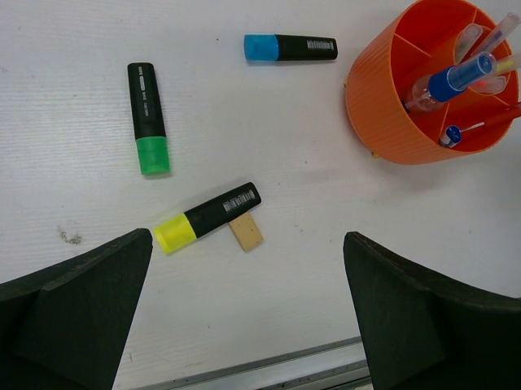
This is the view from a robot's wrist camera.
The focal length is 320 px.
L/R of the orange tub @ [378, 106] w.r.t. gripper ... right
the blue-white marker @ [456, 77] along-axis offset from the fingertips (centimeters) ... 13
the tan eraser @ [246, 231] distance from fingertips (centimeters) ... 16
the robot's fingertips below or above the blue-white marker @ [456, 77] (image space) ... below
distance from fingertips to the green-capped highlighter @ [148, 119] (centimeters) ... 19
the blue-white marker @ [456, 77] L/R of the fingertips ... right
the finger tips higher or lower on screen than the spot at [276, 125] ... lower
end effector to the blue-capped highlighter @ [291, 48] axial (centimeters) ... 25
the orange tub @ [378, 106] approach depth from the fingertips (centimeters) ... 17
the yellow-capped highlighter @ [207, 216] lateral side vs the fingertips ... left
